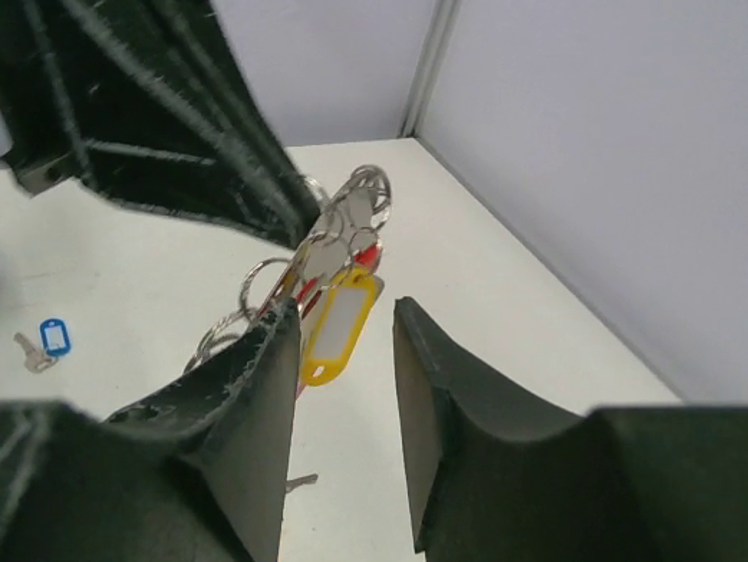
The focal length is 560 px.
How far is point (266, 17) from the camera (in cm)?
80.7
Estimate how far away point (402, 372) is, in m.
0.119
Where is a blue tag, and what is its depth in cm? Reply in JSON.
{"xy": [55, 335], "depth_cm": 53.6}
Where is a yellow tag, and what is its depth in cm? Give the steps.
Pixel: (355, 289)
Endpoints: (309, 385), (363, 268)
Apparent size = √((363 − 309)² + (385 − 268)²) = 129 px
Real size ≈ 4.4 cm
Depth = focal length × real size ÷ apparent size = 560 × 4.4 ÷ 129 = 19.1 cm
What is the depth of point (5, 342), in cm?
52.1
